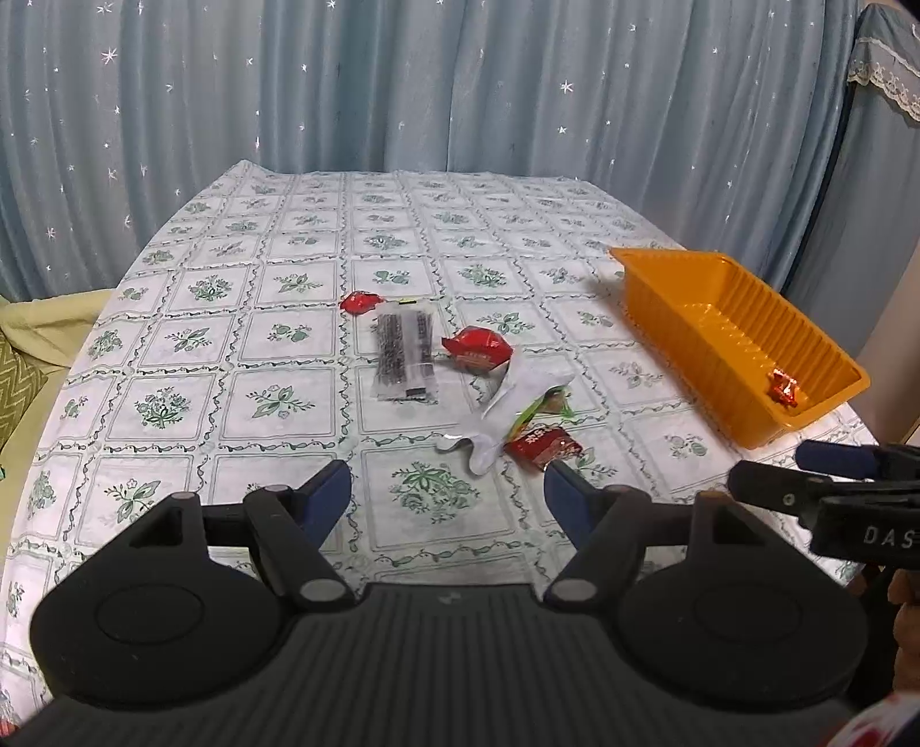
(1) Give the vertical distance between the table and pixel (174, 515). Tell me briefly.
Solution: Relative to the table, the height of pixel (174, 515) is 5.7 in.
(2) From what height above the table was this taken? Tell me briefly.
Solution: The camera is 8.9 in above the table.
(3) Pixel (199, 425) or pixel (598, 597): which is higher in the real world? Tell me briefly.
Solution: Of pixel (199, 425) and pixel (598, 597), pixel (598, 597) is higher.
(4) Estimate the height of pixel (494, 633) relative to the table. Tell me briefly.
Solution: Relative to the table, the height of pixel (494, 633) is 6.5 in.
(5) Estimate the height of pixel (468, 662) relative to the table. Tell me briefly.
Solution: Measured up from the table, pixel (468, 662) is at 6.6 in.
